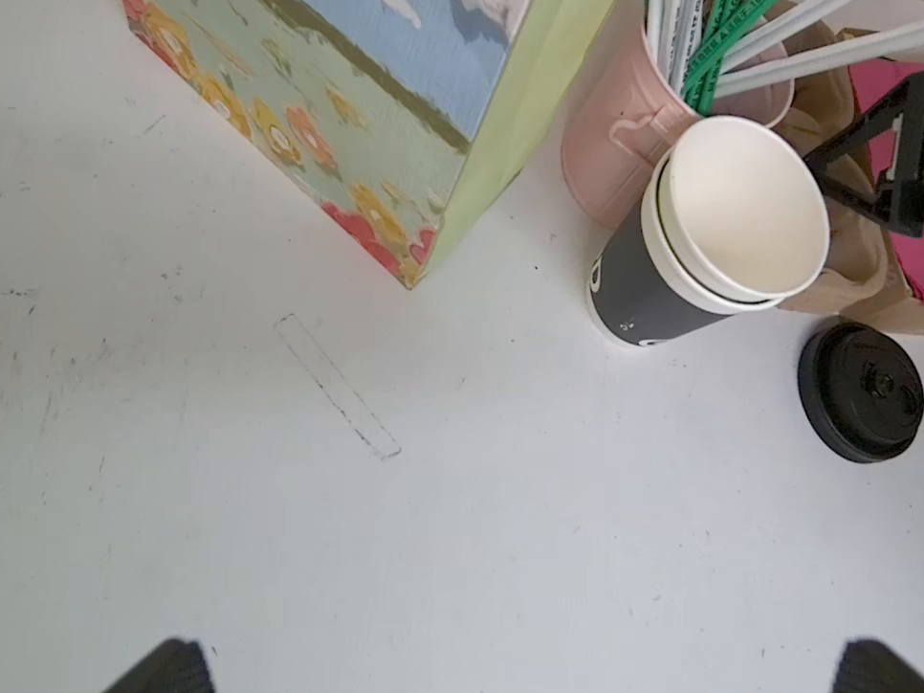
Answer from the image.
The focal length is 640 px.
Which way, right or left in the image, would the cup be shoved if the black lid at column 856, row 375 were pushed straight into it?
left

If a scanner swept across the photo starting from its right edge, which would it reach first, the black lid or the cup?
the black lid

